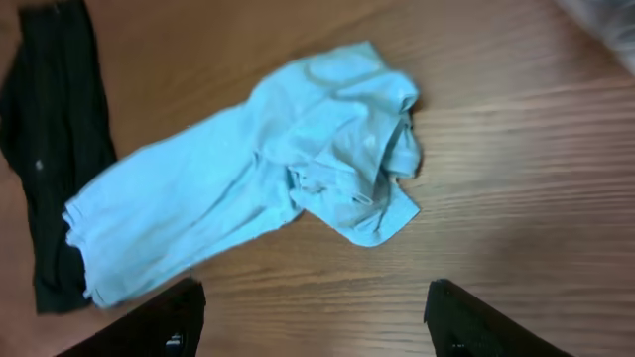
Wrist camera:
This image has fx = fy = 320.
Question: Depth reading at the spot at pixel (117, 22)? Roughly is fine. Reply in plain English.
Answer: Relative to the camera, the spot at pixel (117, 22) sits at a depth of 57 cm.

Question: What distance separates the spot at pixel (557, 141) from the camera? Roughly is fine. Reply in plain English.
Answer: The camera sees the spot at pixel (557, 141) at a depth of 27 cm.

Question: Tell me the distance between the spot at pixel (607, 111) and the spot at pixel (557, 141). Roughly is fine. Reply in plain English.
Answer: Straight-line distance, the spot at pixel (607, 111) to the spot at pixel (557, 141): 4 cm.

